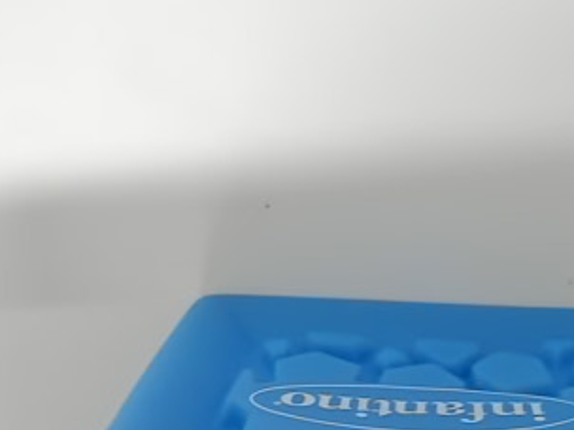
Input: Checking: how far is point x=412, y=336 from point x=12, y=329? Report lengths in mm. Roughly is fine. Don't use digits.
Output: Forty-eight millimetres.
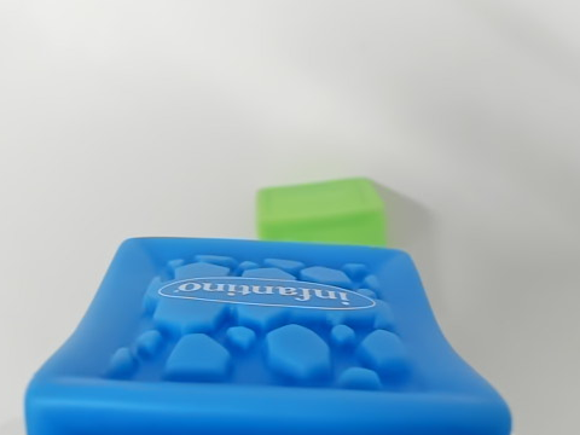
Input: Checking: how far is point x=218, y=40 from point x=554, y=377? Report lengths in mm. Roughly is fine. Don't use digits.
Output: Two hundred forty-two millimetres.
